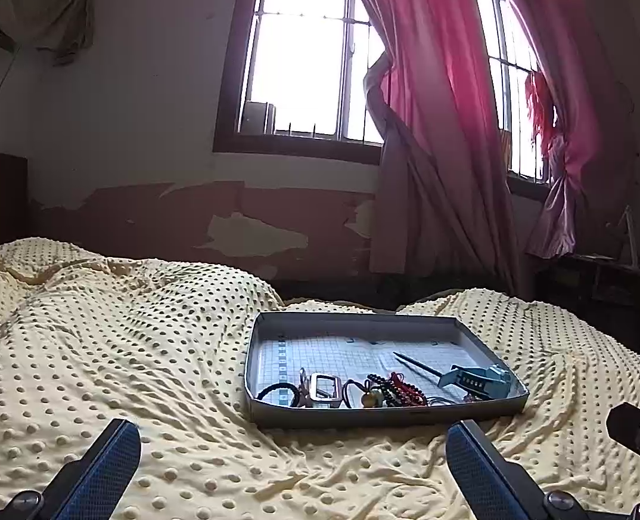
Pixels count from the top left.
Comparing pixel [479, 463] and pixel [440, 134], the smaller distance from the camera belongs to pixel [479, 463].
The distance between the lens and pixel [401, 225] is 1.36 metres.
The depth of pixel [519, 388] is 0.41 metres.
